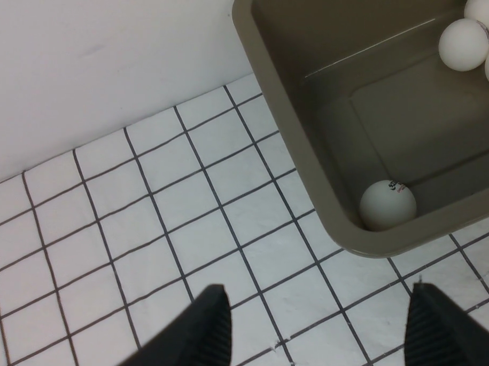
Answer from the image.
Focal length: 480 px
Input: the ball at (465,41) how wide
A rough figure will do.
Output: 4 cm
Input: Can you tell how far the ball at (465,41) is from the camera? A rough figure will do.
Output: 38 cm
